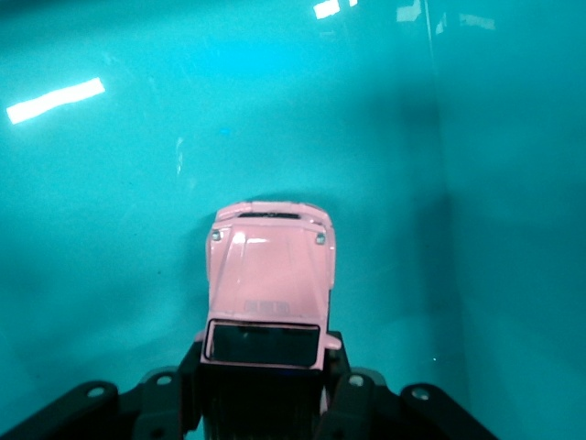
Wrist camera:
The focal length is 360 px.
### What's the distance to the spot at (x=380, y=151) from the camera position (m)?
approx. 0.164 meters

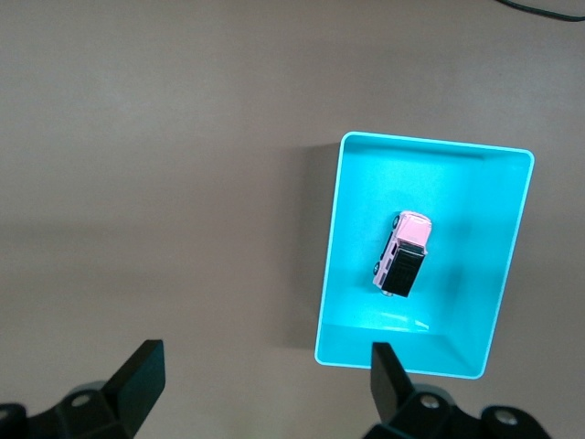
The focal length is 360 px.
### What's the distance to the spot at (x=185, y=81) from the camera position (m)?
approx. 0.521 meters

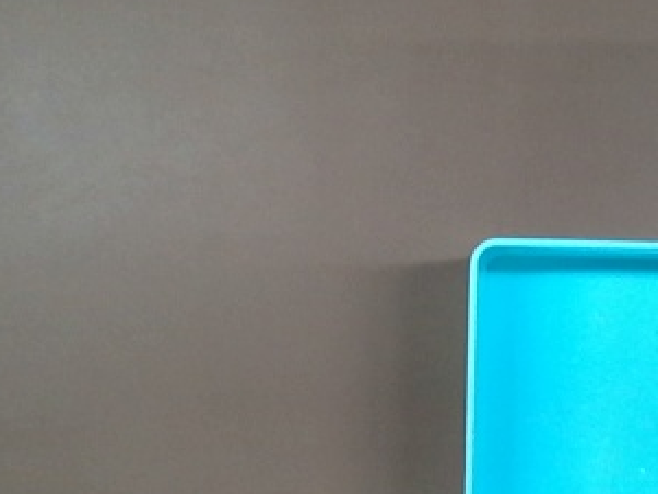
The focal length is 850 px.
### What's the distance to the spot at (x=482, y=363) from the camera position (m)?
approx. 0.569 meters

